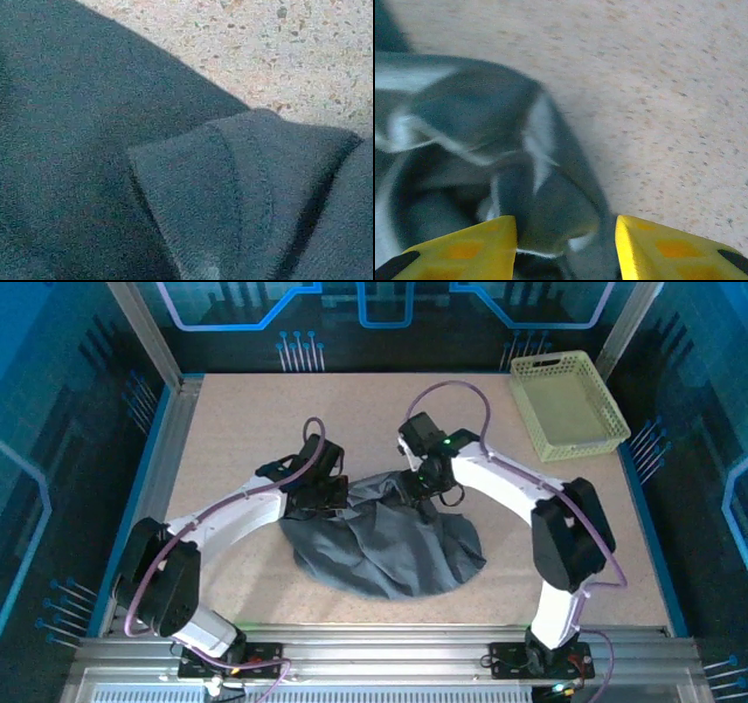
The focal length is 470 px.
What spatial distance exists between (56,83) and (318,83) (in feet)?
0.33

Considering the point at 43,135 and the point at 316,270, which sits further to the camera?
the point at 43,135

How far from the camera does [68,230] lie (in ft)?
0.53

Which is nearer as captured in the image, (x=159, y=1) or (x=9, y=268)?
(x=9, y=268)

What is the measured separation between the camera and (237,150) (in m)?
0.11

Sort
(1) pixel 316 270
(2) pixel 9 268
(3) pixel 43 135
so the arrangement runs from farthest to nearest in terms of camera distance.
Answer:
(3) pixel 43 135, (2) pixel 9 268, (1) pixel 316 270

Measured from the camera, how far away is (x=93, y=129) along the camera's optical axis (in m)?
0.17

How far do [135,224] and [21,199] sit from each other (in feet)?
0.13

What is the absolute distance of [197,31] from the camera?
190 mm

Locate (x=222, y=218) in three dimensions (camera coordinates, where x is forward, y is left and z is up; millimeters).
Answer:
(104, -8, -18)

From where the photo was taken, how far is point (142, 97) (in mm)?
176

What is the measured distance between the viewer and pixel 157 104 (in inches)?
6.95

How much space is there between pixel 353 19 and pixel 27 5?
128 millimetres

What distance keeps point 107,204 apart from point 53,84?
0.05 meters

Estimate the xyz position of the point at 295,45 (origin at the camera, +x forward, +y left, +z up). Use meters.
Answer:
(0.193, -0.045, 0.038)

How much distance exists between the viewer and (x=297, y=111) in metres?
0.19

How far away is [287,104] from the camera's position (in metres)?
0.19

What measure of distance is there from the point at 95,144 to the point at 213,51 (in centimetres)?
5.9

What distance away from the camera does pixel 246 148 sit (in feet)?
0.37

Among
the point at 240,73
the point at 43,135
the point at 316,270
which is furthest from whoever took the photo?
the point at 240,73

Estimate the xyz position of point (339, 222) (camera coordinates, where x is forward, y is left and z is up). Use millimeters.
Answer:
(93, -32, -17)

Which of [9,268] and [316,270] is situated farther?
[9,268]

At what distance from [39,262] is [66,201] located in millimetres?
22
